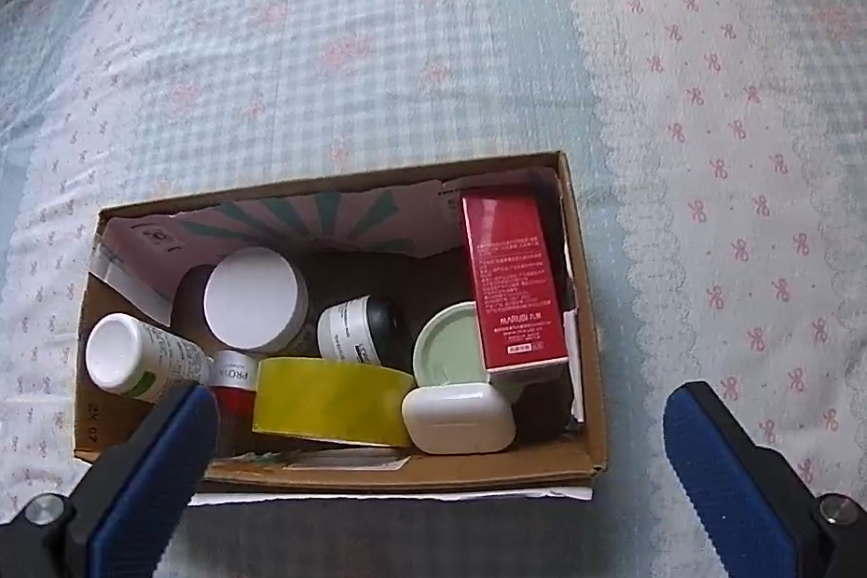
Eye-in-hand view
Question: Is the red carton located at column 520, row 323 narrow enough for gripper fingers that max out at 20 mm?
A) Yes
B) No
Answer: B

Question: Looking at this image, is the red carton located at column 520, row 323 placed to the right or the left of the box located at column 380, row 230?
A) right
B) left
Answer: A

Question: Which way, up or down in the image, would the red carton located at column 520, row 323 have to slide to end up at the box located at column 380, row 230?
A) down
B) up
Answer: B

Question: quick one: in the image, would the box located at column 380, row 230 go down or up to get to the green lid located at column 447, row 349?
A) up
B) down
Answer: B

